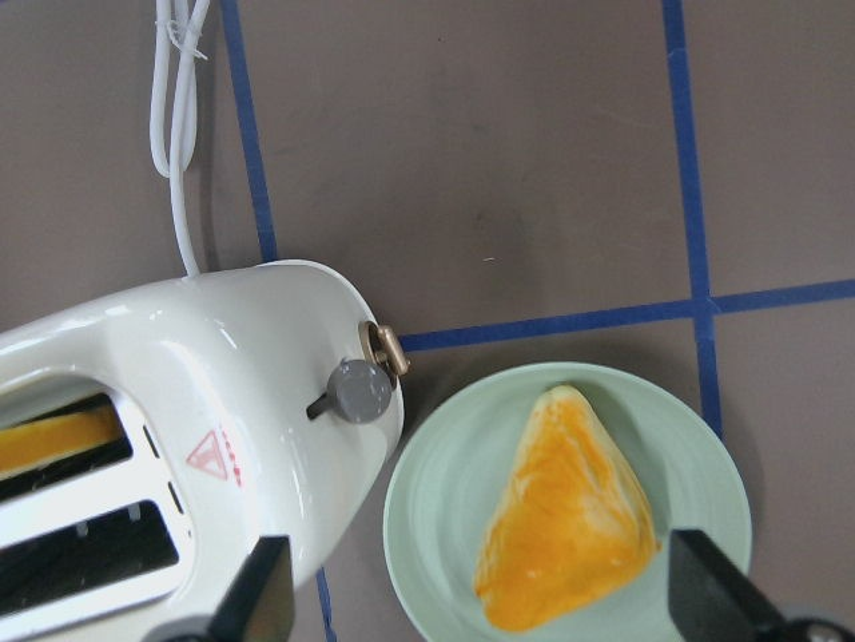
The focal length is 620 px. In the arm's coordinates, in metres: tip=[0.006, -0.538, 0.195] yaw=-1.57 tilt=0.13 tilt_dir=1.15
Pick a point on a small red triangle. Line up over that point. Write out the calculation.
Small red triangle: at (206, 458)
Spot straight below the gripper: (492, 404)
Gap right in the picture ≈ -0.092 m
Gap up in the picture ≈ 0.011 m (as if seen from straight overhead; perspective puts the point's pixel below the landing spot)
Picture right, in the arm's axes = (cos(yaw), sin(yaw)) = (cos(-1.57), sin(-1.57)) = (0.001, -1.000)
Picture up, in the arm's axes = (-sin(yaw), cos(yaw)) = (1.000, 0.001)
Move = gap right × picture right + gap up × picture up = -0.092 × (0.001, -1.000) + 0.011 × (1.000, 0.001) = (0.011, 0.092) m
New position = tip + move = (0.006, -0.538) + (0.011, 0.092) = (0.017, -0.446) m
Distance to move = √(0.011² + 0.092²) = 0.093 m
Already lined up (within 0.02 m)? 0.093 ≥ 0.02, so no
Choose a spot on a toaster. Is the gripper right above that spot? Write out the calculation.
Toaster: at (182, 528)
Spot straight below the gripper: (492, 404)
Gap right in the picture ≈ -0.106 m
Gap up in the picture ≈ -0.017 m
Picture right, in the arm's axes = (cos(yaw), sin(yaw)) = (cos(-1.57), sin(-1.57)) = (0.001, -1.000)
Picture up, in the arm's axes = (-sin(yaw), cos(yaw)) = (1.000, 0.001)
Move = gap right × picture right + gap up × picture up = -0.106 × (0.001, -1.000) + (-0.017) × (1.000, 0.001) = (-0.017, 0.106) m
New position = tip + move = (0.006, -0.538) + (-0.017, 0.106) = (-0.011, -0.432) m
Distance to move = √((-0.017)² + 0.106²) = 0.107 m
Lined up (within 0.02 m)? 0.107 ≥ 0.02, so no
